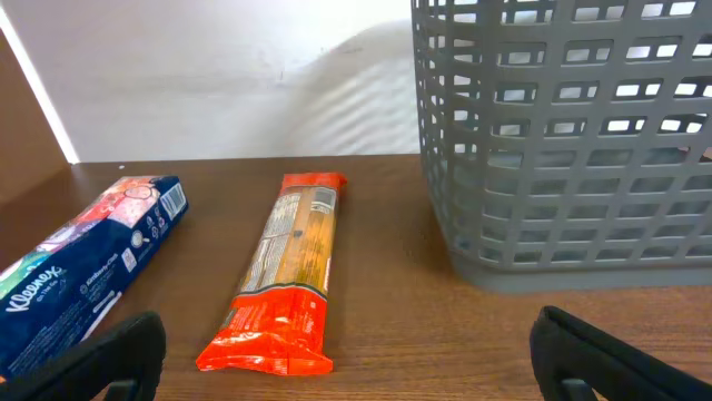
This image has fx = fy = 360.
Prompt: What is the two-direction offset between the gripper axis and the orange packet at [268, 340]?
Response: 63 mm left / 133 mm down

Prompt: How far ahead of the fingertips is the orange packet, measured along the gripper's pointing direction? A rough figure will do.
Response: 119 mm

